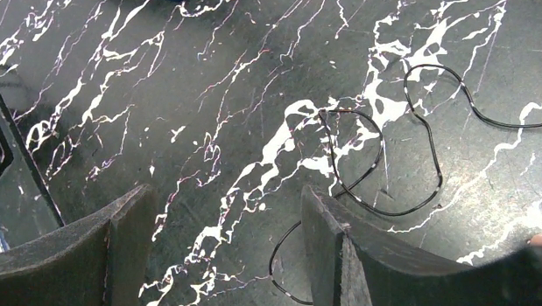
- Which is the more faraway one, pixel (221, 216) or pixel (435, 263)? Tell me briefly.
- Of pixel (221, 216) and pixel (435, 263), the one farther from the camera is pixel (221, 216).
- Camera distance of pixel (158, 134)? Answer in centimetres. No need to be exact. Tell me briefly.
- Pixel (158, 134) appears at a camera distance of 29 cm.
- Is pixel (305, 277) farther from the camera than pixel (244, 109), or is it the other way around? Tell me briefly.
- Between pixel (244, 109) and pixel (305, 277), the one that lies farther from the camera is pixel (244, 109).
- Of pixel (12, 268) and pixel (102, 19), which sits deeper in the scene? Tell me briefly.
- Measured from the camera, the farther of pixel (12, 268) and pixel (102, 19) is pixel (102, 19).
